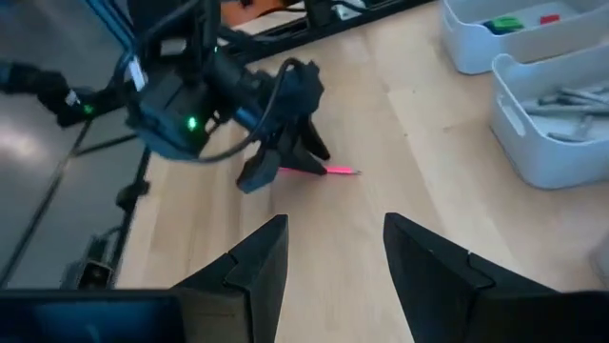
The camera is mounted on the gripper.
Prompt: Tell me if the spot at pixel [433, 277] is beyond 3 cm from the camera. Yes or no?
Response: yes

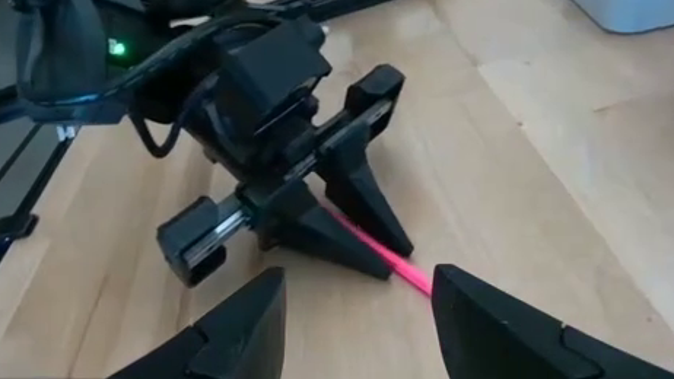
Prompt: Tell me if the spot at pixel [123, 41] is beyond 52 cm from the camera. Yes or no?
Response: no

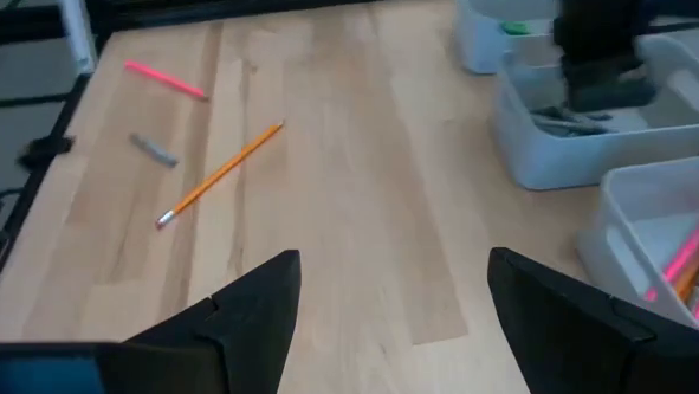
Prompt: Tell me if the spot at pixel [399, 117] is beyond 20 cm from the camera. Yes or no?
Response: yes

